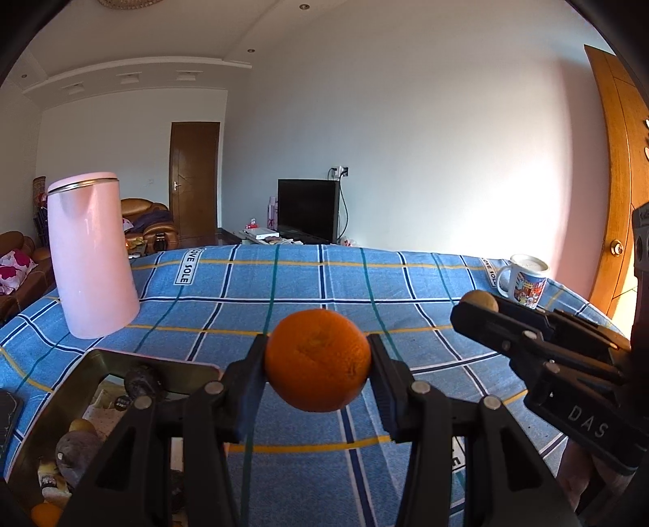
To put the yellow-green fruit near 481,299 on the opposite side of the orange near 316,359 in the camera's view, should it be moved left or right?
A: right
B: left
B
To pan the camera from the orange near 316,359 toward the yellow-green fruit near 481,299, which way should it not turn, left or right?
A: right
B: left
B
